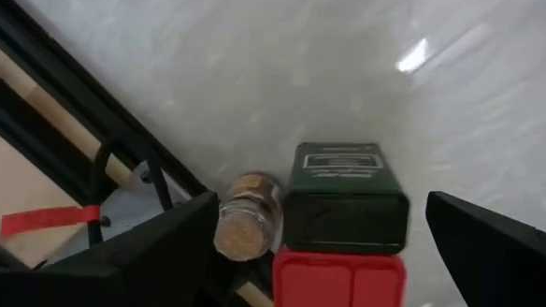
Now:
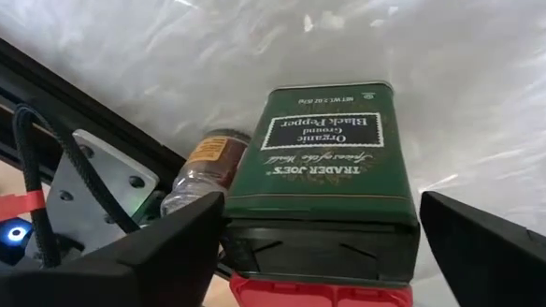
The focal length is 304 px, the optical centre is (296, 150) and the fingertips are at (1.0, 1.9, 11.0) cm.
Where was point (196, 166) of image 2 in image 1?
[242, 190]
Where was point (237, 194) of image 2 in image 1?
[297, 184]
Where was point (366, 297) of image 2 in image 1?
[375, 266]
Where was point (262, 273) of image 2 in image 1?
[307, 243]
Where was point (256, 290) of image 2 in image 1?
[296, 264]
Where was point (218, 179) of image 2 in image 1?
[260, 199]
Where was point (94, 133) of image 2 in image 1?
[159, 165]
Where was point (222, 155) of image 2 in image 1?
[260, 184]
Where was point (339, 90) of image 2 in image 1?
[348, 145]
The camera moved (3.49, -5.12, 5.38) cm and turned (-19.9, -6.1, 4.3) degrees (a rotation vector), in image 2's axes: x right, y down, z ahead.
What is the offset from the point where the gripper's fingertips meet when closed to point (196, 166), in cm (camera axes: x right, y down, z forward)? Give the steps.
Match in image 1: (242, 190)
Lens distortion: small
With the camera's turn undone = (242, 190) rotated by (19.9, 6.1, -4.3) degrees = (274, 86)
Shift in y = 86 − 166 = -80 px
Pixels from centre = 86 − 150 = -64 px
Depth = (focal length × move down − pixels from centre × move ahead) ÷ shift = (304 × (-5.12) − (-64) × 5.38) ÷ (-80) = (-1556.48 − (-344.32)) ÷ (-80) = -1212.16 ÷ (-80) = 15.2 cm
Right of the camera = (x − centre x) × depth ÷ focal length = (196 − 296) × 15.2 ÷ 304 = -5.0 cm
Down from the camera = (y − centre y) × depth ÷ focal length = (166 − 150) × 15.2 ÷ 304 = 0.8 cm
From the fingertips = (right, down, depth) − fingertips = (-5.0, 0.8, 15.2) − (1.0, 1.9, 11.0) = (-6.0, -1.1, 4.2) cm
Would the fingertips close on that exact spot? no
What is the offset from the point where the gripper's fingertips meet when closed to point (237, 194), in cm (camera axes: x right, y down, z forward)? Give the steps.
Match in image 1: (297, 184)
Lens distortion: small
With the camera's turn undone = (297, 184) rotated by (19.9, 6.1, -4.3) degrees = (329, 75)
Shift in y = 75 − 194 = -119 px
Pixels from centre = 75 − 150 = -75 px
Depth = (focal length × move down − pixels from centre × move ahead) ÷ shift = (304 × (-5.12) − (-75) × 5.38) ÷ (-119) = (-1556.48 − (-403.5)) ÷ (-119) = -1152.98 ÷ (-119) = 9.7 cm
Right of the camera = (x − centre x) × depth ÷ focal length = (237 − 296) × 9.7 ÷ 304 = -1.9 cm
Down from the camera = (y − centre y) × depth ÷ focal length = (194 − 150) × 9.7 ÷ 304 = 1.4 cm
From the fingertips = (right, down, depth) − fingertips = (-1.9, 1.4, 9.7) − (1.0, 1.9, 11.0) = (-2.9, -0.5, -1.3) cm
Would the fingertips close on that exact spot? maybe
